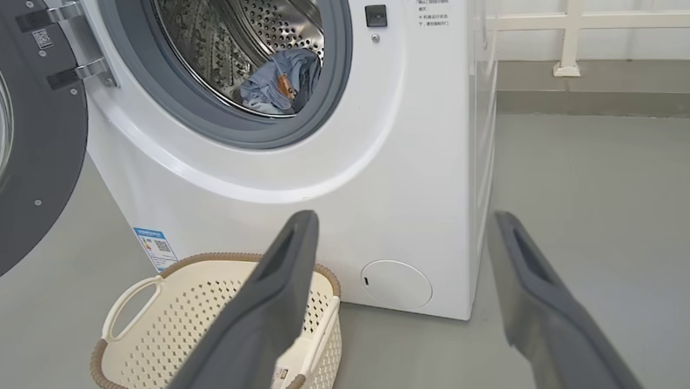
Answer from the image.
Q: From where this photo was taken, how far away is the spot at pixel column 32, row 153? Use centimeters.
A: 52.1 cm
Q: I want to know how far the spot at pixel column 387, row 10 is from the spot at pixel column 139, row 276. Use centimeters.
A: 69.8 cm
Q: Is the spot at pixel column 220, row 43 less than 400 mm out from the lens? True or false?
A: False
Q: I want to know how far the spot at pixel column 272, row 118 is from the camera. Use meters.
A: 0.600 m
